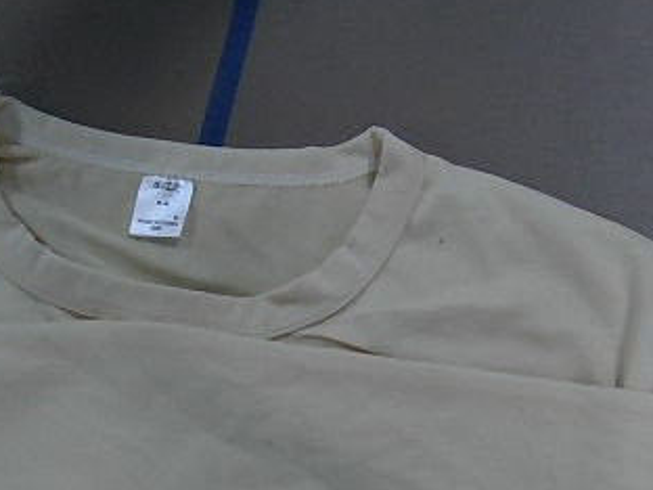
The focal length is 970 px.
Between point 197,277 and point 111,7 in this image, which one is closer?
point 197,277

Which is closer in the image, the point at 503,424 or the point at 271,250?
the point at 503,424

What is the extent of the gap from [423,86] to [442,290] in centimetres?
8.8

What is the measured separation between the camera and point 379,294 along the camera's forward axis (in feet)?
1.17

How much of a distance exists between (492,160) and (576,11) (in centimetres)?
7.8

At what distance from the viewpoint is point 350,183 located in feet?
1.24

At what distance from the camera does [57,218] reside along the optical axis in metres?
0.38

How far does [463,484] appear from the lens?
32.1 centimetres

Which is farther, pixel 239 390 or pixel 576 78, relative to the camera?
pixel 576 78

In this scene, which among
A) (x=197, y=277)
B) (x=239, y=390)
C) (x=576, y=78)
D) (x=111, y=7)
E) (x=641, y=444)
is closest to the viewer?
(x=641, y=444)

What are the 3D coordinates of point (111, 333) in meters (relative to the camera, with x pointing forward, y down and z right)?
(0.355, 0.033, -0.078)

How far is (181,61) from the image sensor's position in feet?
1.33

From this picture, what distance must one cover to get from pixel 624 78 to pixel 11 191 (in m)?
0.25

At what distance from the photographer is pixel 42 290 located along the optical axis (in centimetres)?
36.6

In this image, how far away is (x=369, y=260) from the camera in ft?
1.19

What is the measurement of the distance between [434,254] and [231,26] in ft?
0.43

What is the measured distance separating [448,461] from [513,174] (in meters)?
0.12

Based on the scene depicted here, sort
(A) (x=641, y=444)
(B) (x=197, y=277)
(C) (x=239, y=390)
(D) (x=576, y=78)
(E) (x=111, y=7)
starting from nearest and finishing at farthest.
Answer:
1. (A) (x=641, y=444)
2. (C) (x=239, y=390)
3. (B) (x=197, y=277)
4. (D) (x=576, y=78)
5. (E) (x=111, y=7)

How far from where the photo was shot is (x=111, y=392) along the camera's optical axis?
34.5 centimetres

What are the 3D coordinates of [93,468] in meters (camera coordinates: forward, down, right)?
(0.334, 0.078, -0.081)

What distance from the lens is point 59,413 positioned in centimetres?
34.4

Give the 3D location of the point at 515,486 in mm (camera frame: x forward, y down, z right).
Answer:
(319, 81, 64)

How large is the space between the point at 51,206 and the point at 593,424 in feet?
0.72
